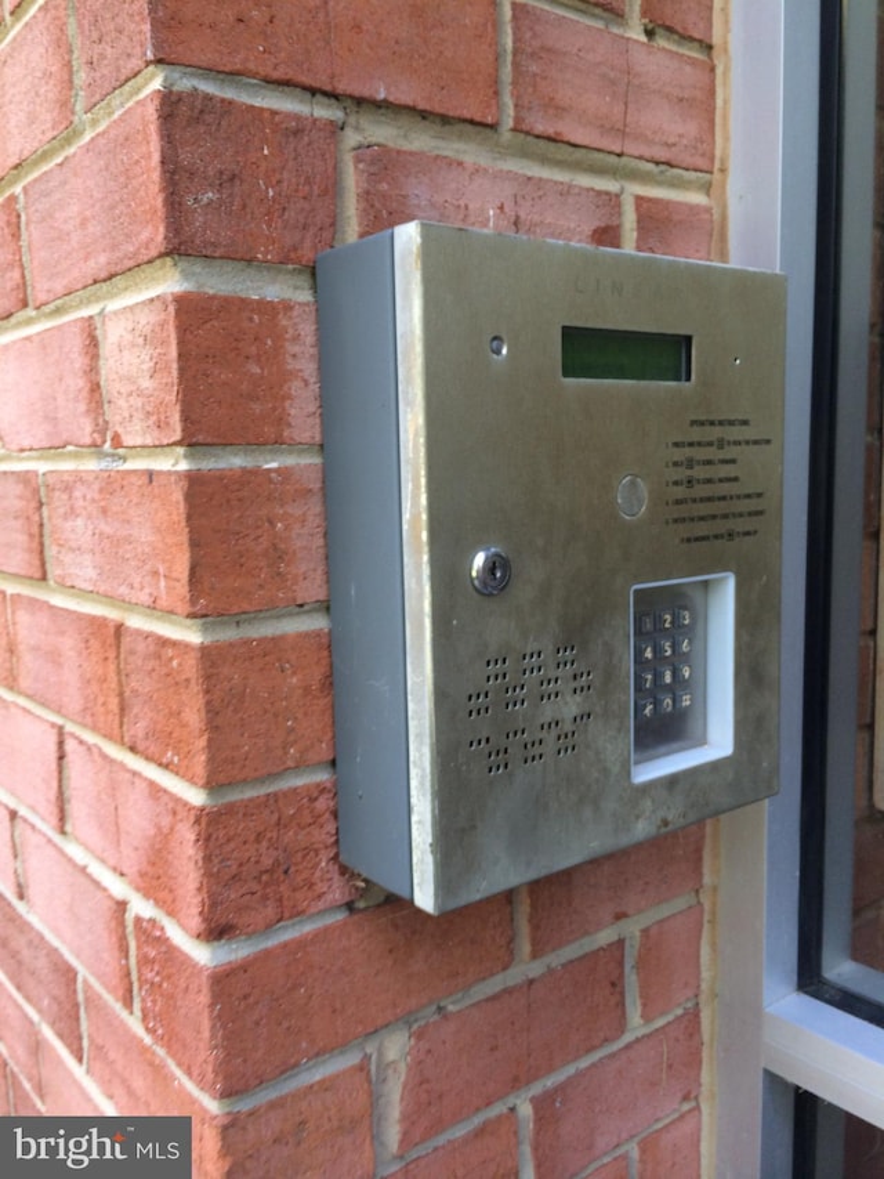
Estimate how far from the lens the red brick at <310, 988> is. Measure in inches. Format: JSON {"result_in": 29.6}
Estimate depth: the stainless steel intercom box. Measure in inches. Format: JSON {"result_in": 28.3}
If I'm looking through this camera, how far away is the lcd display screen at <625, 355> (inches)? Format: JSON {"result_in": 29.4}
